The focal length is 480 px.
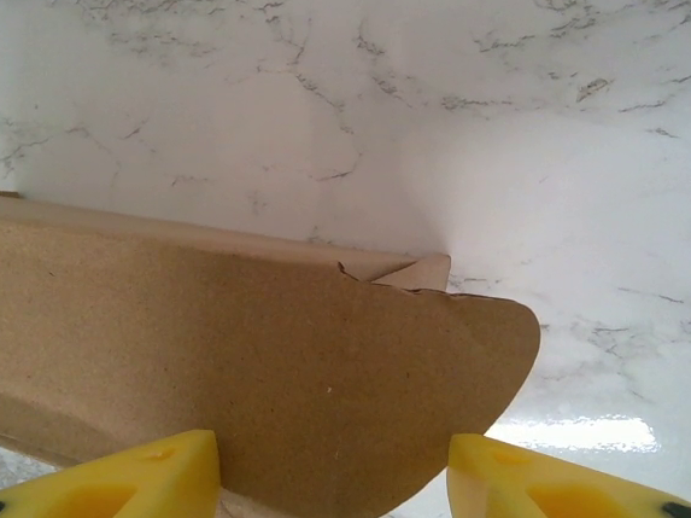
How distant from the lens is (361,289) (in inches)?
3.76

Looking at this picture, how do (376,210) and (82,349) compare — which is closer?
(82,349)

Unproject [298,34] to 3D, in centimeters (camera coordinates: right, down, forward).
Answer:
(-2.4, -11.3, 24.1)

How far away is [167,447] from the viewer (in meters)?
0.080

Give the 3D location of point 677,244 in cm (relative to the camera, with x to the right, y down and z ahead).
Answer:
(14.1, -0.6, 20.4)

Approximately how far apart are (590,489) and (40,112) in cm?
34.6

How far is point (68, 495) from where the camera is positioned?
66 millimetres

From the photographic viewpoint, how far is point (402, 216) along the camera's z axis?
0.237 m

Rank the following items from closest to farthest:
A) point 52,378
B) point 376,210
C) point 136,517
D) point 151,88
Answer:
point 136,517 < point 52,378 < point 376,210 < point 151,88

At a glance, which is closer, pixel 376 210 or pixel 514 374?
pixel 514 374

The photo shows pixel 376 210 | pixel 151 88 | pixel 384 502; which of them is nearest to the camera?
pixel 384 502

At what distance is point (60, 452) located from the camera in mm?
113

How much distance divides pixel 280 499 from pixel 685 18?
9.06 inches

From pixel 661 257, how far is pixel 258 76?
209 millimetres

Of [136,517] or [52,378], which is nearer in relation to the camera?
[136,517]

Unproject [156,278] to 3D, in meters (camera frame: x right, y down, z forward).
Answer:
(-0.043, 0.004, 0.107)

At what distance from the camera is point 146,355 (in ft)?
0.349

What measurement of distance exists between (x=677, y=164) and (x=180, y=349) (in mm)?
208

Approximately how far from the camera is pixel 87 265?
0.114 m

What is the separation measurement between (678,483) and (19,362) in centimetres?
26.4

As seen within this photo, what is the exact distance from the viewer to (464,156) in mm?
225

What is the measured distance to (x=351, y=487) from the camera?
9.2 centimetres

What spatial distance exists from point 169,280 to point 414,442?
0.209ft
